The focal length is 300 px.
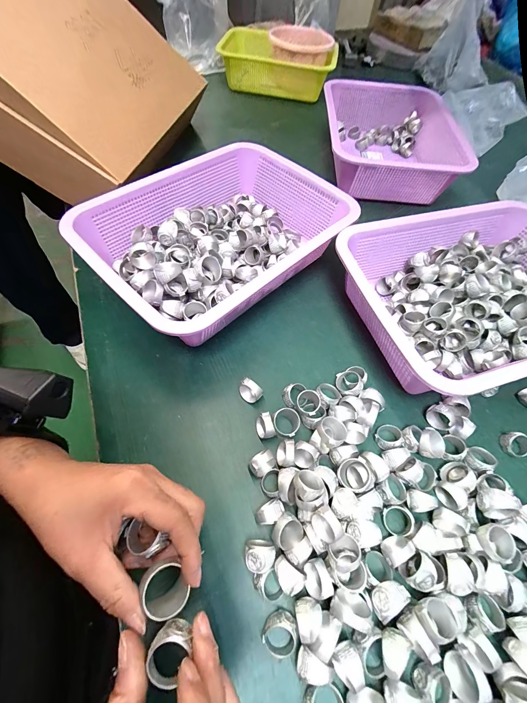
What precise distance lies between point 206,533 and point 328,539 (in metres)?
0.10

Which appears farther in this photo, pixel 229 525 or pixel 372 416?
pixel 372 416

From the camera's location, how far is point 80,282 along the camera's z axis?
1.264 ft

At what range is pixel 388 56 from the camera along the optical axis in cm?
85.5

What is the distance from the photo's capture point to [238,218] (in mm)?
439

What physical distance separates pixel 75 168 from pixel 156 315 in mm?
252

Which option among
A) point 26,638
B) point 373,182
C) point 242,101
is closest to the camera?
point 26,638

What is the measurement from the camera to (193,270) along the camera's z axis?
32.0 centimetres

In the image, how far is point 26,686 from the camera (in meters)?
0.24

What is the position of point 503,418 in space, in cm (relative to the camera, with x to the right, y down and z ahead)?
(26.1, 7.3, 32.6)

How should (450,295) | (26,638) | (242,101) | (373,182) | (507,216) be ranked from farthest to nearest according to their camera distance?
(242,101) → (373,182) → (507,216) → (450,295) → (26,638)

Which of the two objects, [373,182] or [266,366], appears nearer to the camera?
[266,366]

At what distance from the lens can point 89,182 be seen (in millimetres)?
379

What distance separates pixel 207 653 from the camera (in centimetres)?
14.8

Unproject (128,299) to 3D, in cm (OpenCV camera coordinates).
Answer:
(-12.6, -4.9, 27.7)

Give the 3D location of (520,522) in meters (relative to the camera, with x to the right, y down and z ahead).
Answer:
(0.217, 0.144, 0.253)

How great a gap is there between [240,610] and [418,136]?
0.80 meters

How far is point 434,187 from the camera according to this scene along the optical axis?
0.49m

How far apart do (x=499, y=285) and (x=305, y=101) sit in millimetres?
659

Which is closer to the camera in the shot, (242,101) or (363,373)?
(363,373)

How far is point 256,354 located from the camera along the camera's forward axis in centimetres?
34.7

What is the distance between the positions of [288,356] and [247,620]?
237mm

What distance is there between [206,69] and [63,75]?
0.45 meters
